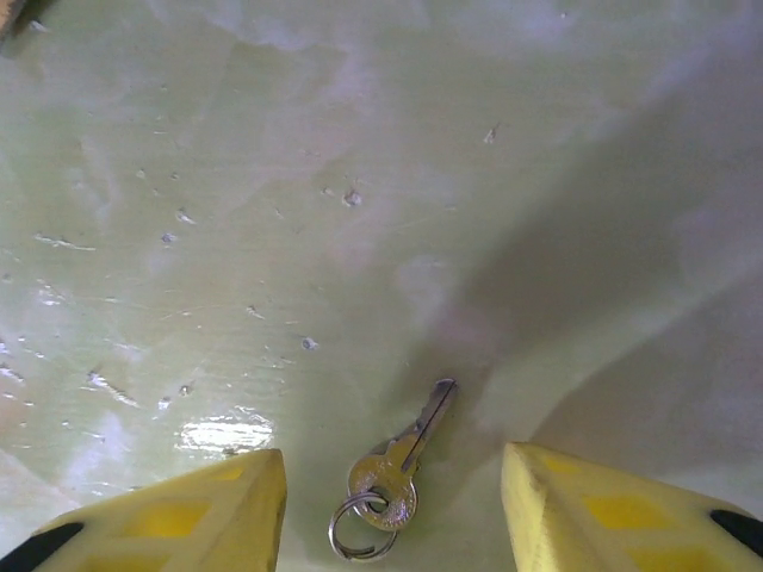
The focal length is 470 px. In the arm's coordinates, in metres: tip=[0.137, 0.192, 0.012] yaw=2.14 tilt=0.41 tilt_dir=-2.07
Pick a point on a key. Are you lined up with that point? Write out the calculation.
Key: pixel (411, 447)
Where the gripper would land: (396, 462)
Gap right in the picture ≈ 0.004 m
Gap up in the picture ≈ 0.002 m
Picture right, in the arm's axes = (cos(yaw), sin(yaw)) = (cos(2.14), sin(2.14)) = (-0.539, 0.842)
Picture up, in the arm's axes = (-sin(yaw), cos(yaw)) = (-0.842, -0.539)
Move = gap right · picture right + gap up · picture up = 0.004 · (-0.539, 0.842) + 0.002 · (-0.842, -0.539) = (-0.004, 0.002) m
Target = tip + move = (0.137, 0.192) + (-0.004, 0.002) = (0.133, 0.194) m
Length of the move = √((-0.004)² + 0.002²) = 0.004 m
Lined up (within 0.02 m)? 0.004 < 0.02, so yes
